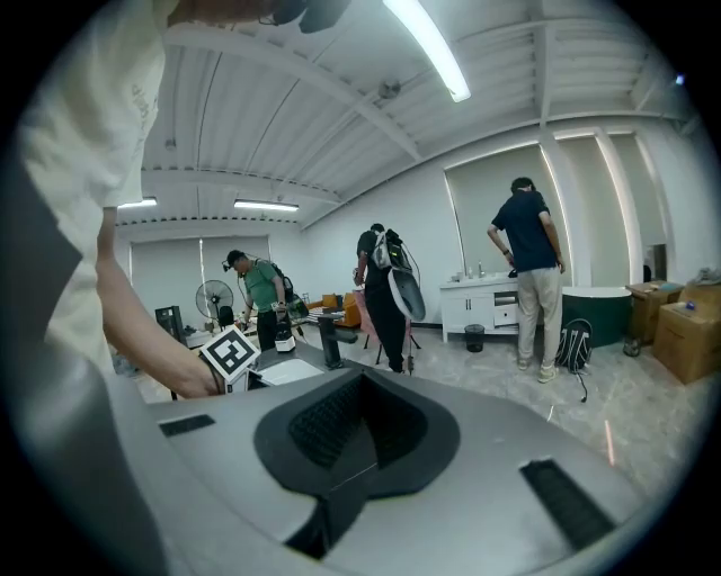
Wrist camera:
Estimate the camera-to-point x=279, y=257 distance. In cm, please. about 466 cm
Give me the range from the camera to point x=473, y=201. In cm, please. about 217 cm
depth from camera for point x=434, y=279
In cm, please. about 273 cm
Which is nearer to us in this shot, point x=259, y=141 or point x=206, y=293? point x=259, y=141
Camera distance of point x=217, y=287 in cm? about 295 cm
